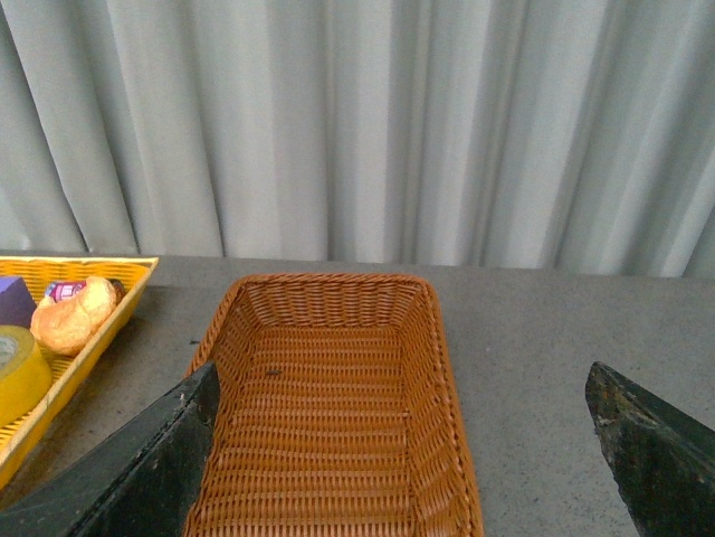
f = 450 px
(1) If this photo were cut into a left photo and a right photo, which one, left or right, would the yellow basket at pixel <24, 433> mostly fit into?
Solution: Left.
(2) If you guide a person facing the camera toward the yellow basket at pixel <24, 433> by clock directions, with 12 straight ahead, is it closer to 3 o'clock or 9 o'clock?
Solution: 3 o'clock.
